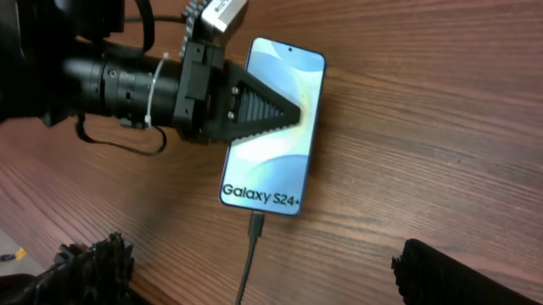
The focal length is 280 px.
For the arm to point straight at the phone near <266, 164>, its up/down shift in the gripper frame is 4 cm down.
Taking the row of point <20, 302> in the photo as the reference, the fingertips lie above it.
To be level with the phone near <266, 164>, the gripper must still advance 15 cm.
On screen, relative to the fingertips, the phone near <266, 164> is higher.
